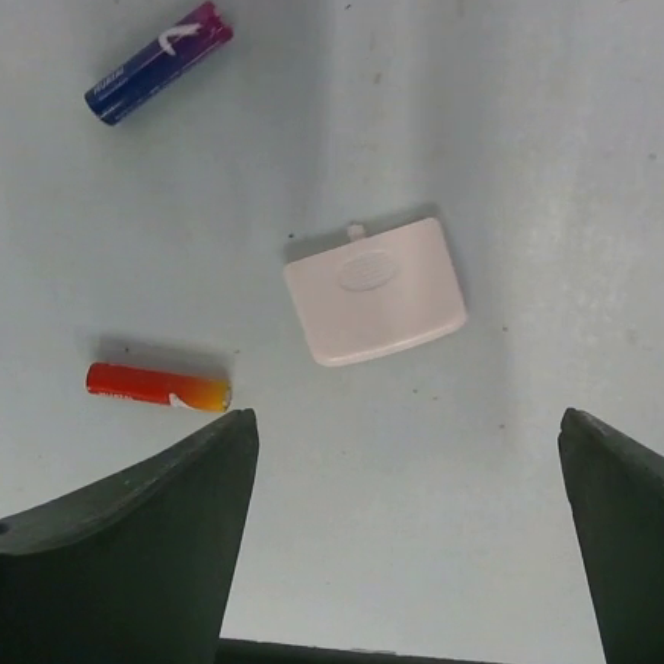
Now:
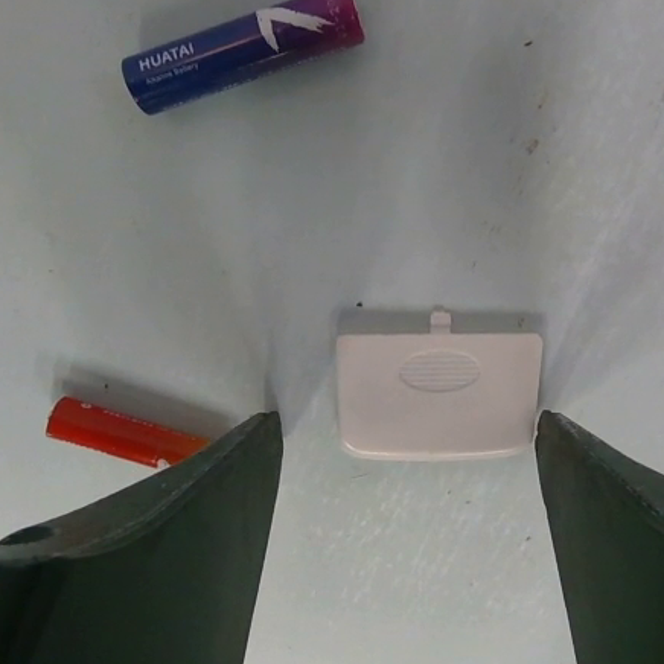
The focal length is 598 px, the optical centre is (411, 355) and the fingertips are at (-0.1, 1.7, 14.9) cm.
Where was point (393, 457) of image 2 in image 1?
[358, 358]
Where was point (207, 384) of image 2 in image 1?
[201, 330]
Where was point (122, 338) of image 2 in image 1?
[130, 306]
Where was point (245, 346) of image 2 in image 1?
[220, 291]
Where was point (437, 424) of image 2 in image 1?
[382, 319]
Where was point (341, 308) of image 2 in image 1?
[281, 242]
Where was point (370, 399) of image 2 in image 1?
[323, 311]
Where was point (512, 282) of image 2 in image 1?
[398, 185]
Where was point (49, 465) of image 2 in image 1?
[93, 416]
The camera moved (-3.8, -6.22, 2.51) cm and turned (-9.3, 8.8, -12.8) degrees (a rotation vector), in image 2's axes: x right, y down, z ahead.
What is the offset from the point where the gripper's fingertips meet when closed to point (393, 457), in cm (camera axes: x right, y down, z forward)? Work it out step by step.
Same point in image 1: (358, 358)
Lens distortion: small
With the camera's turn undone = (358, 358) rotated by (9.3, -8.8, 12.8) degrees = (274, 237)
Parallax in y = 237 - 457 = -220 px
Pixels from centre = 237 - 355 = -118 px
Depth = (focal length * move down - pixels from centre * move ahead) / parallax = (598 * (-6.22) - (-118) * 2.51) / (-220) = (-3719.56 - (-296.18)) / (-220) = -3423.38 / (-220) = 15.6 cm
Right of the camera = (x - centre x) * depth / focal length = (393 - 411) * 15.6 / 598 = -0.5 cm
Down from the camera = (y - centre y) * depth / focal length = (457 - 355) * 15.6 / 598 = 2.7 cm
Offset = (right, down, depth) - fingertips = (-0.5, 2.7, 15.6) - (-0.1, 1.7, 14.9) = (-0.4, 1.0, 0.7) cm
If I closed now, would that point be between the fingertips? maybe
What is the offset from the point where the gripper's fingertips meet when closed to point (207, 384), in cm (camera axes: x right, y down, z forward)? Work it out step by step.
Same point in image 1: (201, 330)
Lens distortion: small
With the camera's turn undone = (201, 330) rotated by (9.3, -8.8, 12.8) degrees = (108, 165)
Parallax in y = 165 - 384 = -219 px
Pixels from centre = 165 - 355 = -190 px
Depth = (focal length * move down - pixels from centre * move ahead) / parallax = (598 * (-6.22) - (-190) * 2.51) / (-219) = (-3719.56 - (-476.9)) / (-219) = -3242.66 / (-219) = 14.8 cm
Right of the camera = (x - centre x) * depth / focal length = (207 - 411) * 14.8 / 598 = -5.0 cm
Down from the camera = (y - centre y) * depth / focal length = (384 - 355) * 14.8 / 598 = 0.7 cm
Offset = (right, down, depth) - fingertips = (-5.0, 0.7, 14.8) - (-0.1, 1.7, 14.9) = (-4.9, -1.0, -0.1) cm
If I closed now, would that point be between the fingertips? maybe
